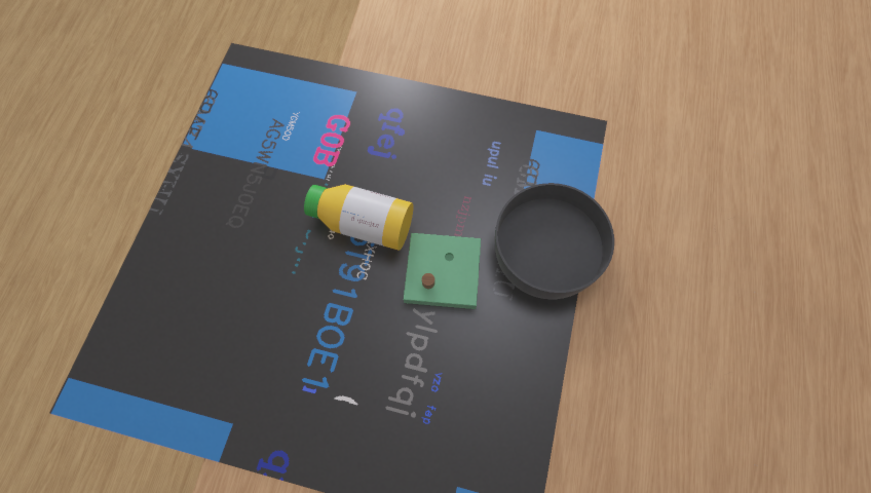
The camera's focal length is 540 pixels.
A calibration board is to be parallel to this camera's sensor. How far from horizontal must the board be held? 21 degrees
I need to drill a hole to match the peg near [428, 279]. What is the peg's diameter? 12 millimeters
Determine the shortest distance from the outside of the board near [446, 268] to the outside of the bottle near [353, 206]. 5 millimeters
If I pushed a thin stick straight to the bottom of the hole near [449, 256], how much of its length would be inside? 4 millimeters
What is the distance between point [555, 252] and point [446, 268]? 104 millimeters
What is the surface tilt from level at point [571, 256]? 0 degrees
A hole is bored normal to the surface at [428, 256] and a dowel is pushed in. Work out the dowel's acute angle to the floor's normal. 0 degrees
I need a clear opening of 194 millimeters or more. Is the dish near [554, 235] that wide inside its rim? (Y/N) N
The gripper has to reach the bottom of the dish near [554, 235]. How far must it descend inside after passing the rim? 25 millimeters
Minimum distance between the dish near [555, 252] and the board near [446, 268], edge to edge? 13 millimeters
